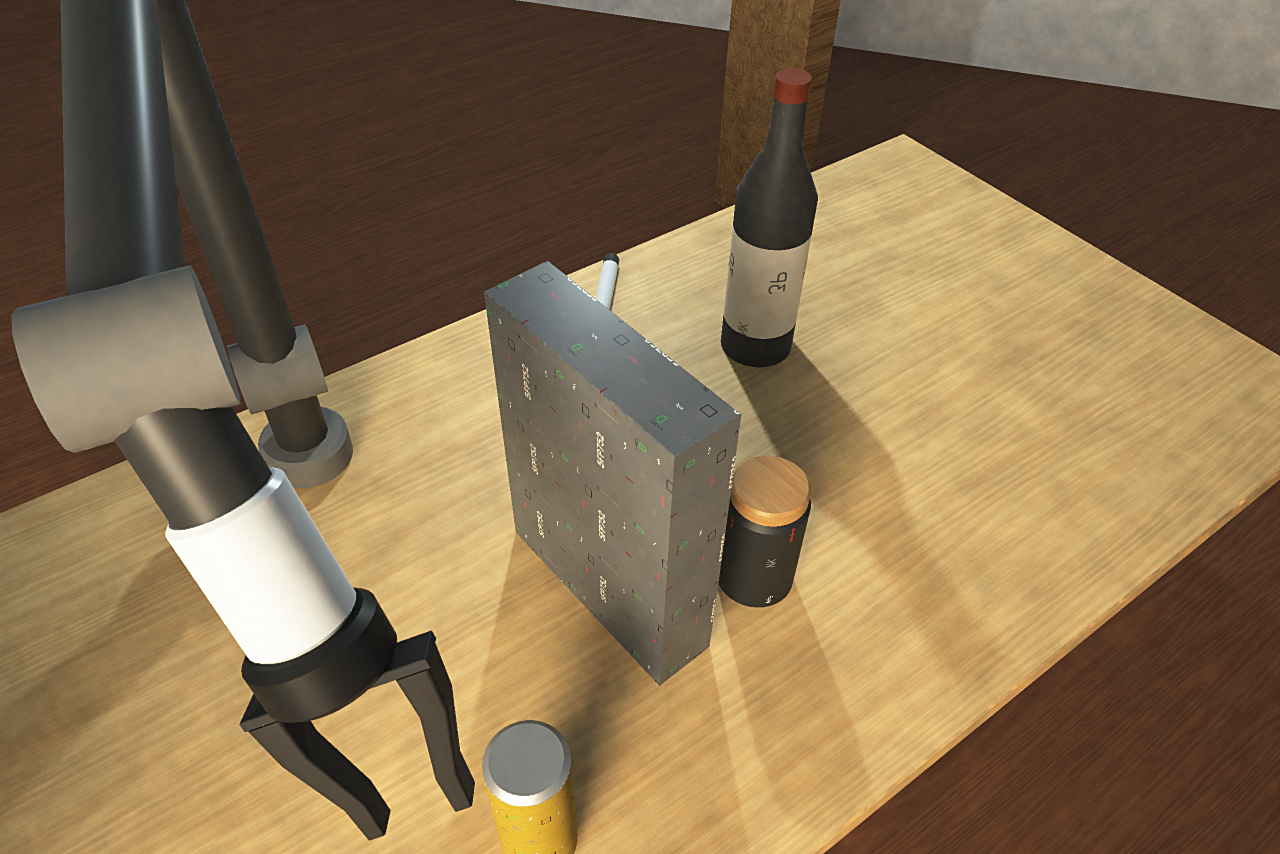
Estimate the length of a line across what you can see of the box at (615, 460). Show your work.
True size: about 23.9 cm
Edge pixels: (488, 323), (719, 571)
Apparent size = sqrt((719 - 488)^2 + (571 - 323)^2) = 339 px
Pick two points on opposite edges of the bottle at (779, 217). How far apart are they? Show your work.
True size: about 7.3 cm
Edge pixels: (734, 213), (813, 221)
Apparent size = sqrt((813 - 734)^2 + (221 - 213)^2) = 79 px
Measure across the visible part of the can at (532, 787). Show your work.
True size: about 5.0 cm
Edge pixels: (487, 792), (572, 784)
Apparent size = sqrt((572 - 487)^2 + (792 - 784)^2) = 85 px
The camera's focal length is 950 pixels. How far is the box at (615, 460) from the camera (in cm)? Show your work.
Depth = focal length * true size / apparent size = 950 * 23.9 / 339 = 67.0 cm
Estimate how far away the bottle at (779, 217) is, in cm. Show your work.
Depth = focal length * true size / apparent size = 950 * 7.3 / 79 = 87.8 cm
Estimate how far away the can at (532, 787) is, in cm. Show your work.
Depth = focal length * true size / apparent size = 950 * 5.0 / 85 = 55.9 cm
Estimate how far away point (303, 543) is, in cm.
42.1
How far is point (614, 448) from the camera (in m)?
0.603
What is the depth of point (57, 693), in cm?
73.4
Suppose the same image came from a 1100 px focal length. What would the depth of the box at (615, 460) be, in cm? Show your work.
Depth = focal length * true size / apparent size = 1100 * 23.9 / 339 = 77.6 cm
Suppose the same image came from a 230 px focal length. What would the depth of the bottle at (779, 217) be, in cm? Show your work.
Depth = focal length * true size / apparent size = 230 * 7.3 / 79 = 21.3 cm
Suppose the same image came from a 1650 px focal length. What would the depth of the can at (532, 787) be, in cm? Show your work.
Depth = focal length * true size / apparent size = 1650 * 5.0 / 85 = 97.1 cm
